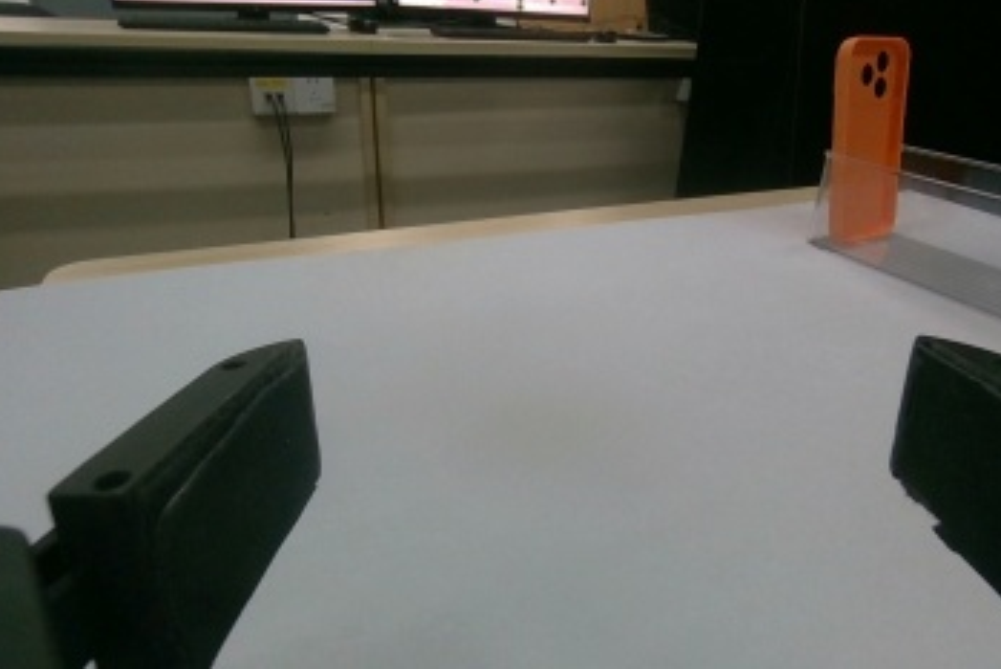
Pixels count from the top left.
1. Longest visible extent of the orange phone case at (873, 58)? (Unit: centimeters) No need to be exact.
close to 15 cm
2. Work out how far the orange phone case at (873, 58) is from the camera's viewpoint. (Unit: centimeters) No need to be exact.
47 cm from the camera.
